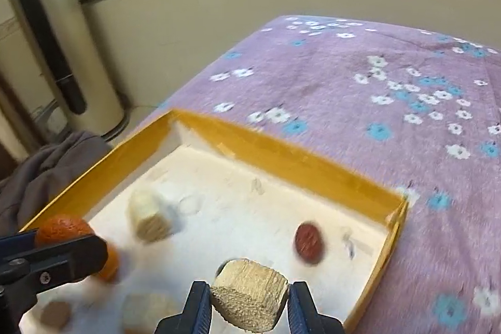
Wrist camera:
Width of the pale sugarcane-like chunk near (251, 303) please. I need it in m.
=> 0.027
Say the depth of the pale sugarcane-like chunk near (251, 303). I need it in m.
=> 0.106
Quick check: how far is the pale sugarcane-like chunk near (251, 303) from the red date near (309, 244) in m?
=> 0.107
